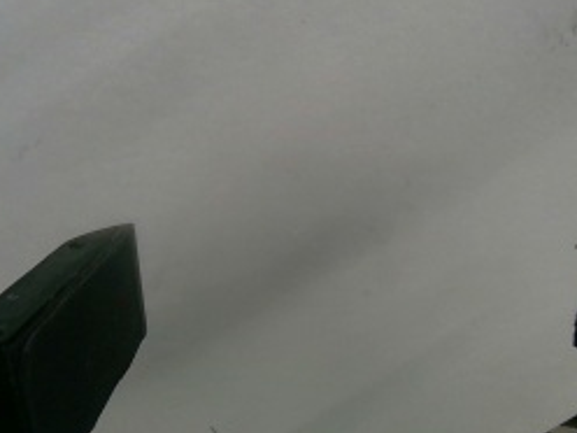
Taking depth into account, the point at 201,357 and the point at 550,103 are 0.14 m apart.
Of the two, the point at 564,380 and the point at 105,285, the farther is the point at 564,380.
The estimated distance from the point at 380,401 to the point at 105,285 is 0.11 m.
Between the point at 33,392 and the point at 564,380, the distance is 0.17 m.
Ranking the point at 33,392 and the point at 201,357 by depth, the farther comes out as the point at 201,357.
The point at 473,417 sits 0.17 m from the camera.
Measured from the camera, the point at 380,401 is 0.17 m away.
